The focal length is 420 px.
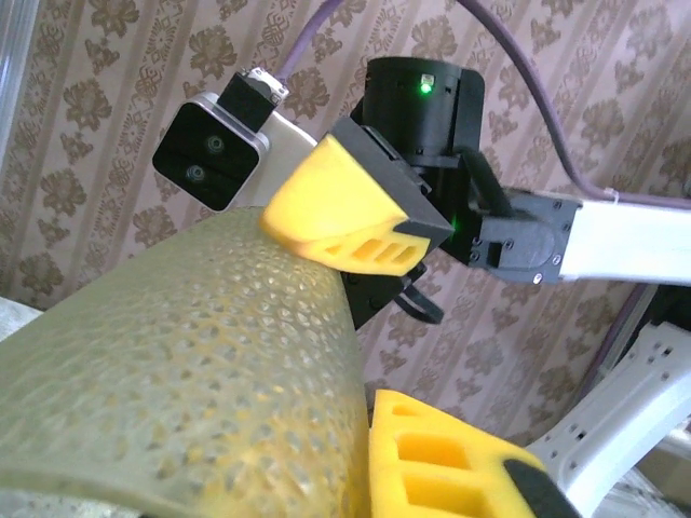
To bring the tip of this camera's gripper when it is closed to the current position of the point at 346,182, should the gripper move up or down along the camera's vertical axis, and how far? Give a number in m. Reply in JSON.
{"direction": "up", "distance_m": 0.055}

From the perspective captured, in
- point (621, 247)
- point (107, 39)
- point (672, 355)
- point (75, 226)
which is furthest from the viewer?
point (75, 226)

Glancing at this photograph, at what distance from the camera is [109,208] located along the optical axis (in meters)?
0.627

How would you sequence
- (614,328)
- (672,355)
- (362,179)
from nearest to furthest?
(362,179) < (672,355) < (614,328)

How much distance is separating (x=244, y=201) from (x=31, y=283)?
24.87 inches

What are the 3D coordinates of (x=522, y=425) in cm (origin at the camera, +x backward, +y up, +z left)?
(-74.0, -29.4, -30.6)

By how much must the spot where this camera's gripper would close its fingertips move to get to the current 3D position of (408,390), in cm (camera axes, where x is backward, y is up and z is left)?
(-61.4, -18.5, -9.8)

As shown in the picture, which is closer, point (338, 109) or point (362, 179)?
point (362, 179)

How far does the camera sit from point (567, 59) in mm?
603

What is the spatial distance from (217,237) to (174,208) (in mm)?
583

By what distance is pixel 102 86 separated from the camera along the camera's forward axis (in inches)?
23.22

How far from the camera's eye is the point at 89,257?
0.642 metres

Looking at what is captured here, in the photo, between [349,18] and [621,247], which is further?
[349,18]

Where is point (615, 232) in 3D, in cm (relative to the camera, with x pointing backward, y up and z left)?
(-29.1, 1.9, -18.6)

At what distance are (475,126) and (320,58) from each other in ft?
1.346

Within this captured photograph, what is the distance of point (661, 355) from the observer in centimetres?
36.7

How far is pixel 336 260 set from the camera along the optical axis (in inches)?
4.56

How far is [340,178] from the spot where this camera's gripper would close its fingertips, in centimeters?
6.1

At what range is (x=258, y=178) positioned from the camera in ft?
0.664

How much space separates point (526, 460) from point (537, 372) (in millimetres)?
733

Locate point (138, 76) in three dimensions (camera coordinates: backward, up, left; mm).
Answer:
(-588, 259, 297)

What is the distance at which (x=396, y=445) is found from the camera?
6.9 centimetres

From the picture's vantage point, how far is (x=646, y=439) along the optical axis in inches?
14.11

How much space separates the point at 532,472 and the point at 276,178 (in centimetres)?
17.1

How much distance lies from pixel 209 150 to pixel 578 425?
39.0cm

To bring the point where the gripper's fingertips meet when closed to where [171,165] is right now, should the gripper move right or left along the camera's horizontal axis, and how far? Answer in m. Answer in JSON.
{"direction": "left", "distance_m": 0.086}

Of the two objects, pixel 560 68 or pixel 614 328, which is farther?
pixel 614 328
